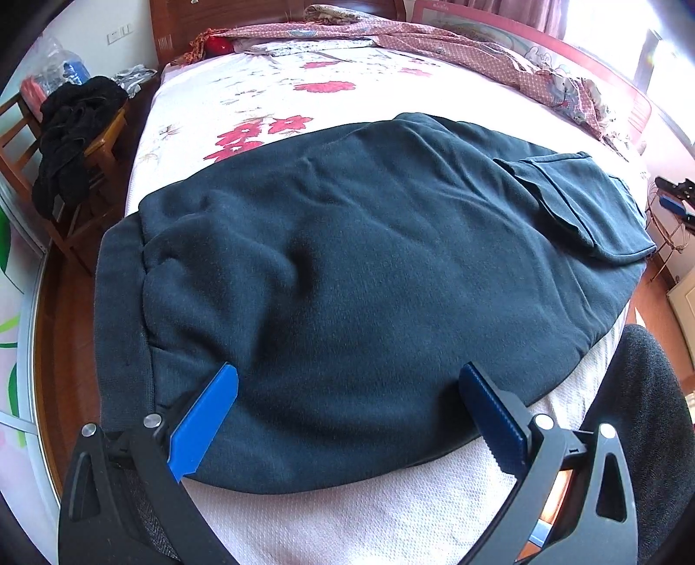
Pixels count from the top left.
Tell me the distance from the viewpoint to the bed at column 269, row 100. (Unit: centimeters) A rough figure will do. It's roughly 31 centimeters from the lens.
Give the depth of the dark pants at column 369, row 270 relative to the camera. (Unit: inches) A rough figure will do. Depth: 5 inches.
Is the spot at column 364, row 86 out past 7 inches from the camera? yes
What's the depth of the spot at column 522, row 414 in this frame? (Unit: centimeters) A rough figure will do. 7 centimeters or so.
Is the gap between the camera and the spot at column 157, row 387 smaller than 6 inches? yes
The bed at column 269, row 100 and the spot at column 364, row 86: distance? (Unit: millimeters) My estimate is 165 millimeters.
